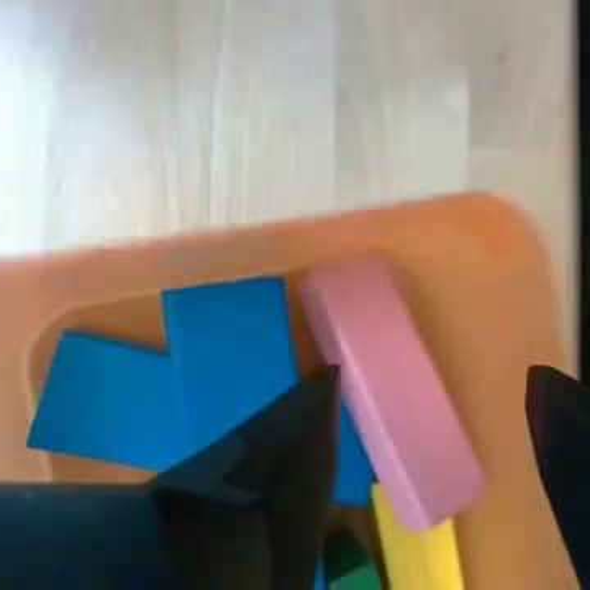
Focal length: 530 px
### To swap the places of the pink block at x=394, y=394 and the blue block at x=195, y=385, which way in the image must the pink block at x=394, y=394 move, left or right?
left

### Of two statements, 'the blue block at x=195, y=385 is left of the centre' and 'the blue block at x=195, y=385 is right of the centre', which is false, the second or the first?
the second

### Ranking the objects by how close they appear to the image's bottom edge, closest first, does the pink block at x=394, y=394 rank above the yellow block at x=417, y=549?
no

